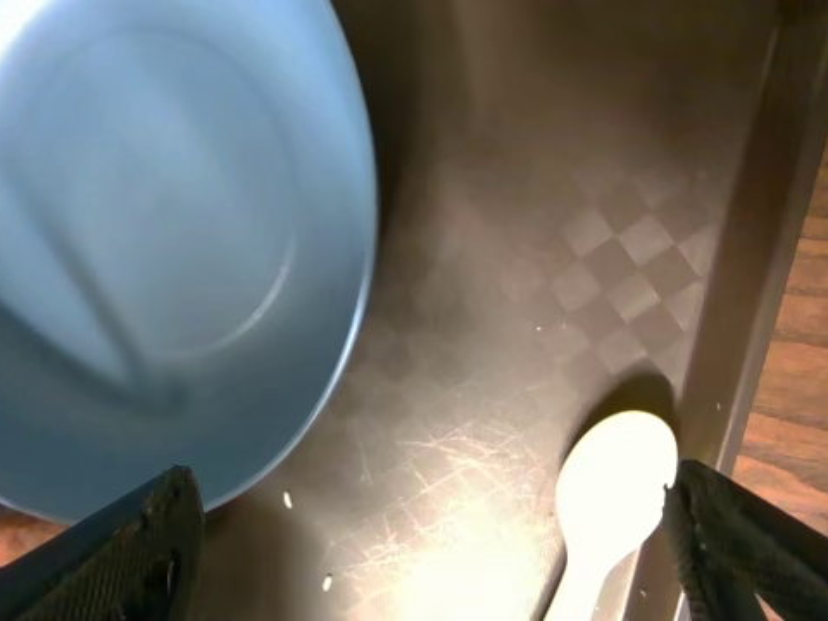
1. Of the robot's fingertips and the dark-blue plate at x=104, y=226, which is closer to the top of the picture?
the dark-blue plate at x=104, y=226
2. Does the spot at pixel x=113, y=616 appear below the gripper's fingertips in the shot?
yes
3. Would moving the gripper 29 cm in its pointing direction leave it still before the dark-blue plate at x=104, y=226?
no
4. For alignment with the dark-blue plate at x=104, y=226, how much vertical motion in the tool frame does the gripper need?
up by 1.2 cm
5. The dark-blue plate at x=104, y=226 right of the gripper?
no
